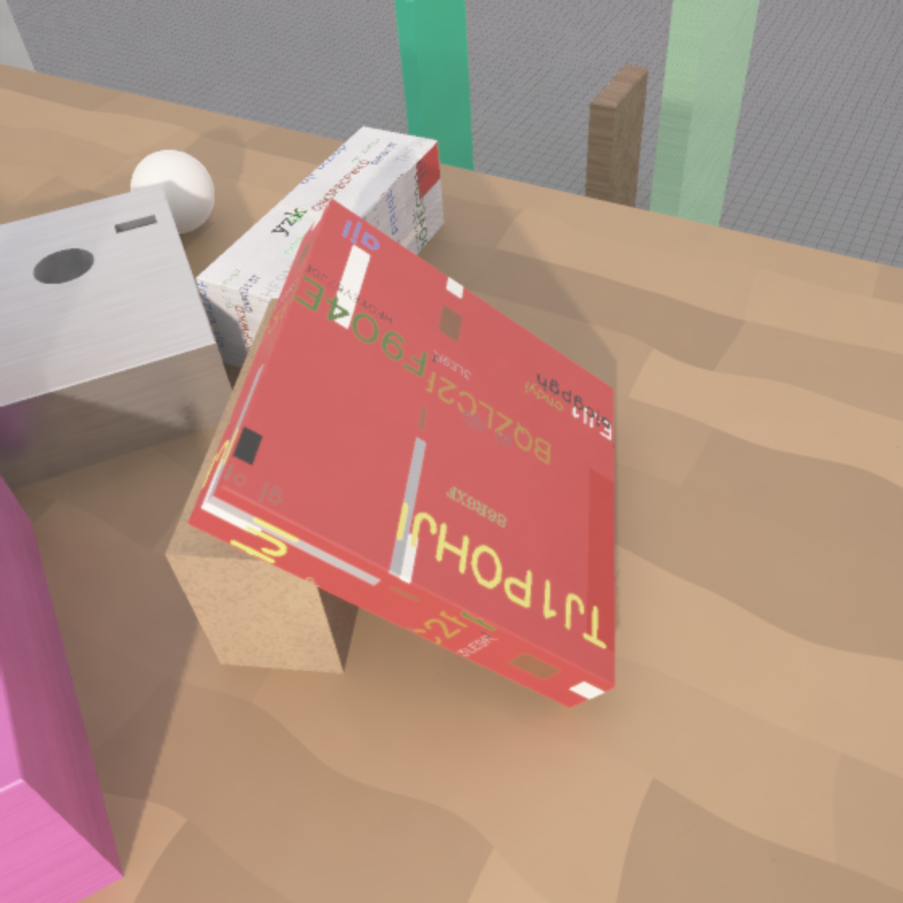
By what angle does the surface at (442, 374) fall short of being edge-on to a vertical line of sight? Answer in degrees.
50
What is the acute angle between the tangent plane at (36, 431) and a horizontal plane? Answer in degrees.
90
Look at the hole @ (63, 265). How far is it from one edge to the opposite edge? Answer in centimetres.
2.7
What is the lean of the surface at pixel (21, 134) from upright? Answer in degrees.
90
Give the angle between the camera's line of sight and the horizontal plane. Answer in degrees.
47
